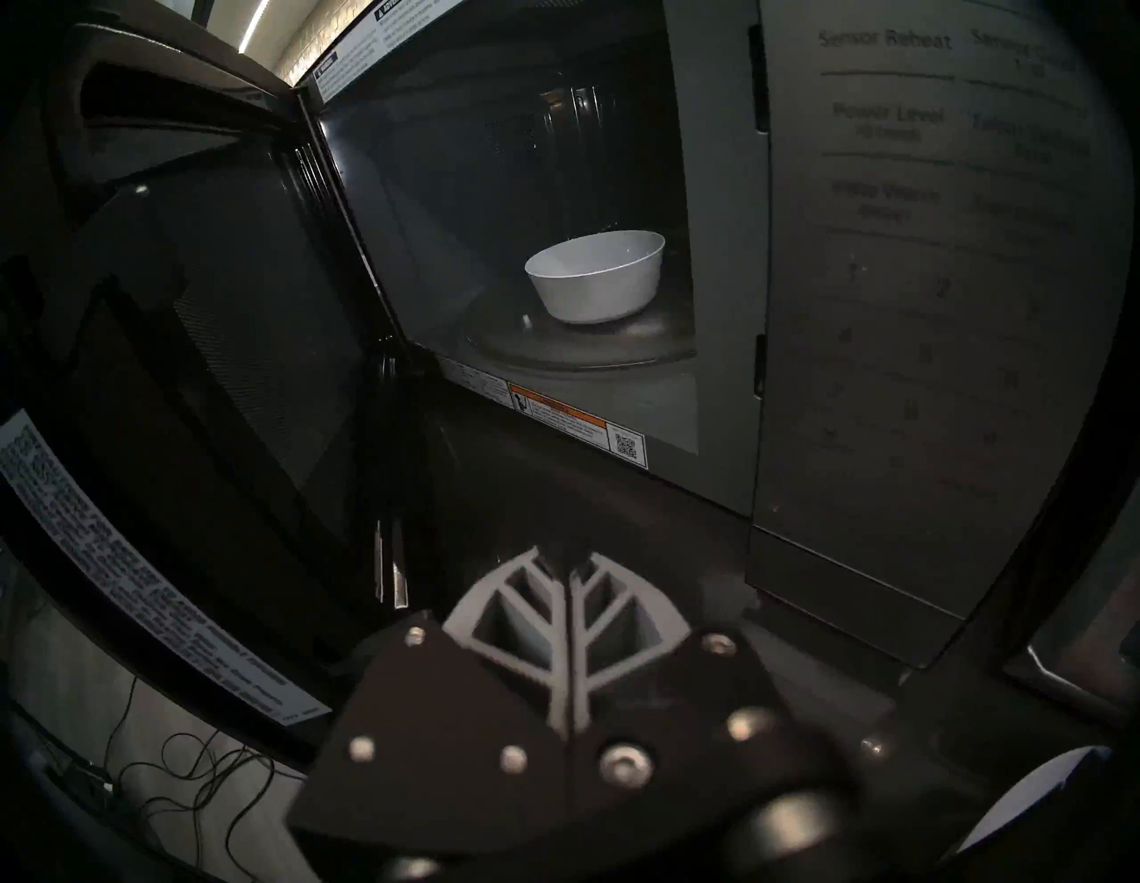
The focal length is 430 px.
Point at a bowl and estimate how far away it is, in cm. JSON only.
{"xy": [596, 276], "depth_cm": 31.2}
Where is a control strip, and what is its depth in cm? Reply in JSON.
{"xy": [926, 278], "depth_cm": 8.5}
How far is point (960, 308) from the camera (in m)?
0.082
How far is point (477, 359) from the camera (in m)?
0.380
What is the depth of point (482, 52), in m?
0.372
